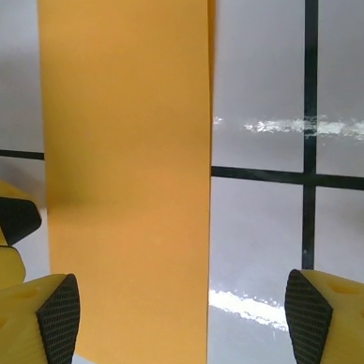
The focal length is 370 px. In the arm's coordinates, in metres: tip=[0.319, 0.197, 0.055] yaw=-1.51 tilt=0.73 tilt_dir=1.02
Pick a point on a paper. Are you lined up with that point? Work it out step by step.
Paper: at (129, 142)
Going straight down, the gripper lands at: (258, 245)
Error right in the picture ~ -0.058 m
Error up in the picture ~ 0.037 m
Picture right, in the arm's axes = (cos(yaw), sin(yaw)) = (cos(-1.51), sin(-1.51)) = (0.061, -0.998)
Picture up, in the arm's axes = (-sin(yaw), cos(yaw)) = (0.998, 0.061)
Move = error right * picture right + error up * picture up = -0.058 * (0.061, -0.998) + 0.037 * (0.998, 0.061) = (0.033, 0.060) m
Target = tip + move = (0.319, 0.197) + (0.033, 0.060) = (0.352, 0.257) m
Distance to move = sqrt(0.033**2 + 0.060**2) = 0.068 m
Lined up (within 0.02 m)? 0.068 >= 0.02, so no
